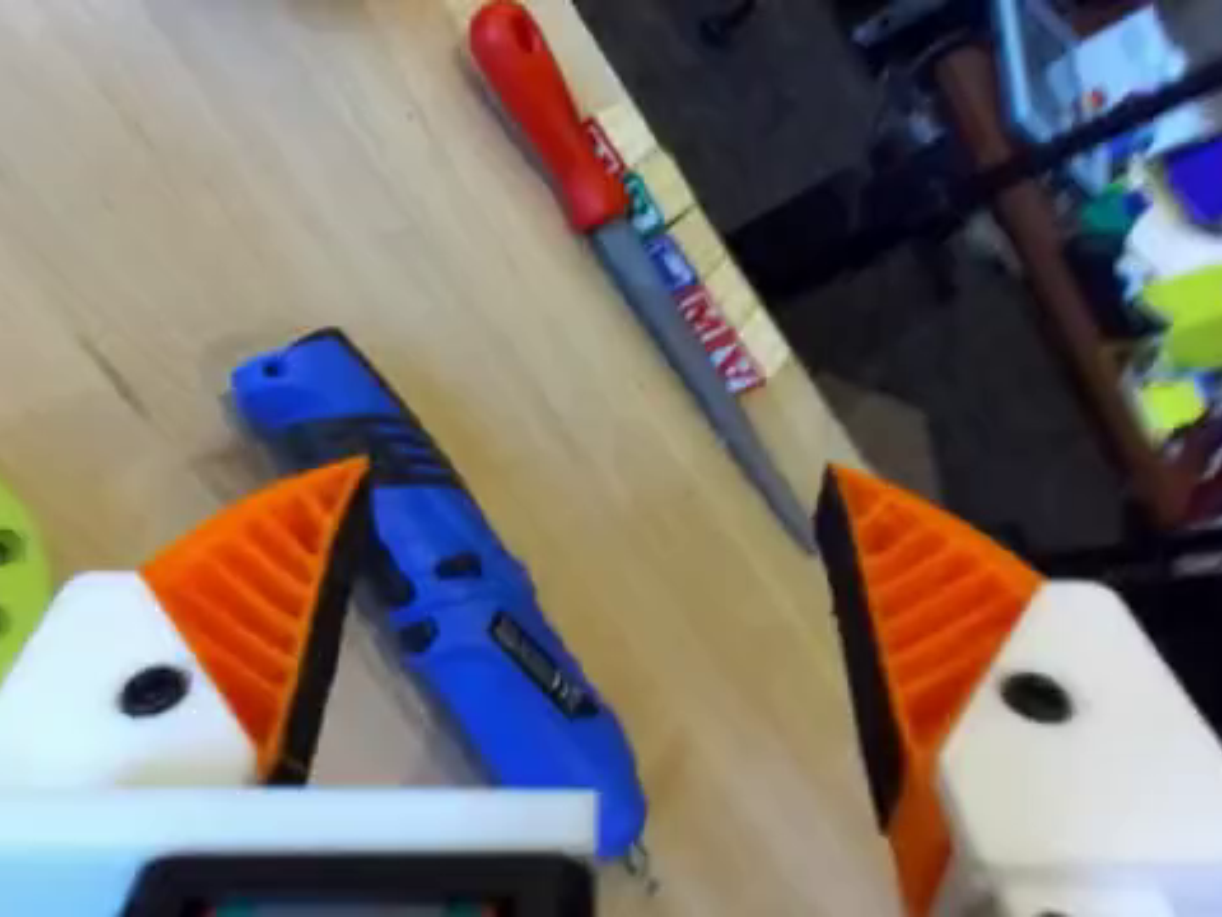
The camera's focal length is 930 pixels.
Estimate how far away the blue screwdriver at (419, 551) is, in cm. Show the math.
Actual size ≈ 19.5 cm
Opposite edges: (285, 347), (620, 855)
Size in the image = √((620 - 285)² + (855 - 347)²) = 609 px
Distance = focal length · actual size / size in the image = 930 · 19.5 / 609 = 29.8 cm
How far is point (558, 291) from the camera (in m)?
0.419
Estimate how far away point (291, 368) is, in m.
0.285
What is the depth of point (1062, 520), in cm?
292.6
